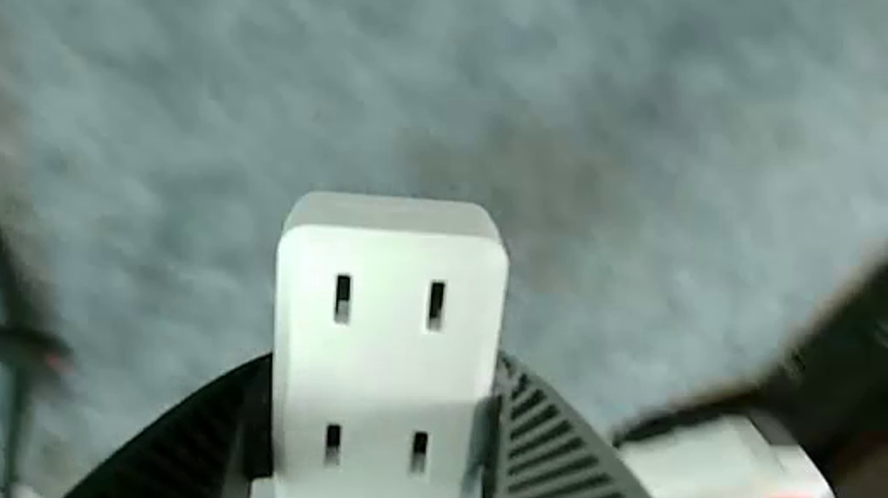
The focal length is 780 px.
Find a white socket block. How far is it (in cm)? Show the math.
Position in the image: (392, 283)
Edges: (273, 371), (489, 387)
Span in the image = √((489 - 273)² + (387 - 371)²) = 217 px
Physical span ≈ 3.1 cm
Depth = focal length × physical span / span in the image = 780 × 3.1 / 217 = 11.1 cm
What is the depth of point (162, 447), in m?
0.104
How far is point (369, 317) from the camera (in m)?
0.105
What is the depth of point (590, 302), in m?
0.173
